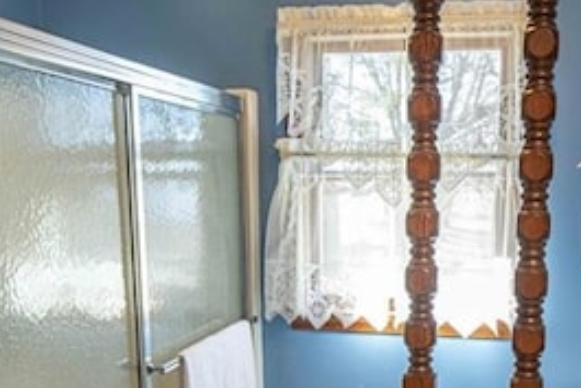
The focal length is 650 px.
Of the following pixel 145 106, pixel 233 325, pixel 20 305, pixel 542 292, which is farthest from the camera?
pixel 233 325

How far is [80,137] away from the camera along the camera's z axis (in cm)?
153

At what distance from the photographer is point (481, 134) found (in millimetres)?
2040

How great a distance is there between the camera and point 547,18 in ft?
3.66

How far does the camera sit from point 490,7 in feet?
6.71

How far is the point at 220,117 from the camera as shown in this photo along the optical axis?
2.19m

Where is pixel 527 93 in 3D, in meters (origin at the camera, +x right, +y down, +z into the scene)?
(0.41, -0.17, 1.11)

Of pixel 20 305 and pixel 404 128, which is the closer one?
pixel 20 305

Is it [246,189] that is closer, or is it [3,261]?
[3,261]

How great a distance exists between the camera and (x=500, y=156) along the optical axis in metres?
2.01

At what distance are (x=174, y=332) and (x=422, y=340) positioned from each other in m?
0.91

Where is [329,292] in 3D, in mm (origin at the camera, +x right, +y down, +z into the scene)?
(138, 337, 2184)

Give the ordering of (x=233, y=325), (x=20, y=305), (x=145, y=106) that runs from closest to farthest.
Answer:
(x=20, y=305)
(x=145, y=106)
(x=233, y=325)

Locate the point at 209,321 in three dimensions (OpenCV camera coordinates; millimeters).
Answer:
(-247, 404, 2061)

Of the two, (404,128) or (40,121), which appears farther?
(404,128)

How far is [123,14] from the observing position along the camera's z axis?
2492mm

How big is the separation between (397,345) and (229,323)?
1.87 ft

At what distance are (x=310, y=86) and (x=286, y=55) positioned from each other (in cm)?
13

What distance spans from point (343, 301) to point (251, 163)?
22.1 inches

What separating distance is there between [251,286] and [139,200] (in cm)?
67

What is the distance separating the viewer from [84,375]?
1508 mm

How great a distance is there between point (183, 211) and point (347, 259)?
1.87ft

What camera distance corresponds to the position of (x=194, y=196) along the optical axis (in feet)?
6.58
